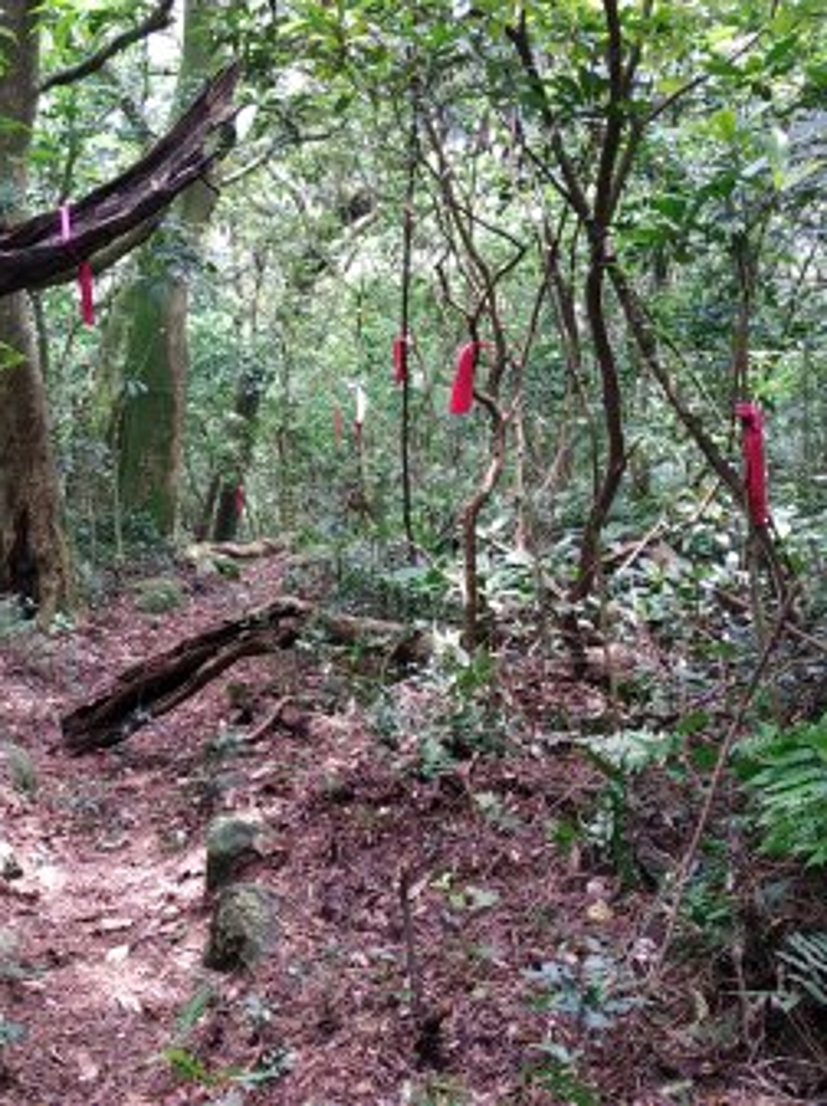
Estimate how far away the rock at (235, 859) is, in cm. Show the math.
Opposite edges: (261, 820), (206, 894)
True span across the view ≈ 35.3 cm
Span in pixels = sqrt((261 - 206)^2 + (894 - 820)^2) = 92 px
Focal length ≈ 1190 px
Depth = focal length * true span / span in pixels = 1190 * 35.3 / 92 = 456.6 cm
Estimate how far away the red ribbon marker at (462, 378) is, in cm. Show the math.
Opposite edges: (469, 341), (460, 416)
True span across the view ≈ 30.0 cm
Span in pixels = sqrt((469 - 460)^2 + (416 - 341)^2) = 76 px
Depth = focal length * true span / span in pixels = 1190 * 30.0 / 76 = 469.7 cm
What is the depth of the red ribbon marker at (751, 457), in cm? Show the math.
Opposite edges: (748, 401), (763, 529)
True span across the view ≈ 34.4 cm
Span in pixels = sqrt((763 - 748)^2 + (529 - 401)^2) = 129 px
Depth = focal length * true span / span in pixels = 1190 * 34.4 / 129 = 317.3 cm
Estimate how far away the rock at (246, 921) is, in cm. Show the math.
Opposite edges: (241, 882), (241, 971)
True span across the view ≈ 29.6 cm
Span in pixels = 971 - 882 = 89 px
Depth = focal length * true span / span in pixels = 1190 * 29.6 / 89 = 395.8 cm
